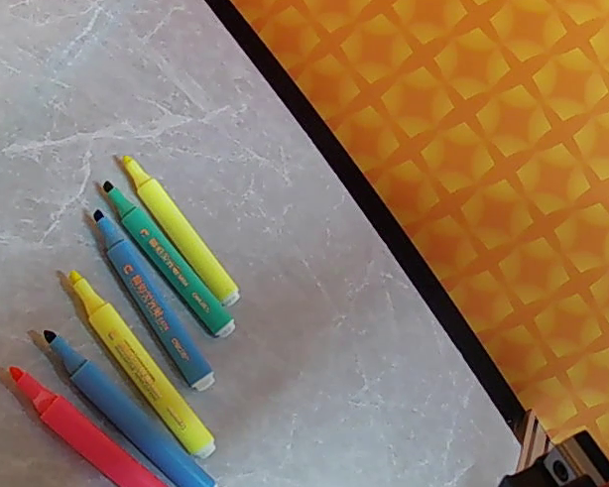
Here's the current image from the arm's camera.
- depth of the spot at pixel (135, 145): 46.0 cm
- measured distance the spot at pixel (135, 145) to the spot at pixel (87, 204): 8.2 cm
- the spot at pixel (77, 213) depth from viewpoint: 38.3 cm
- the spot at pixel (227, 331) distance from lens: 41.6 cm
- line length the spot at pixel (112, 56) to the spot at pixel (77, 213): 17.6 cm
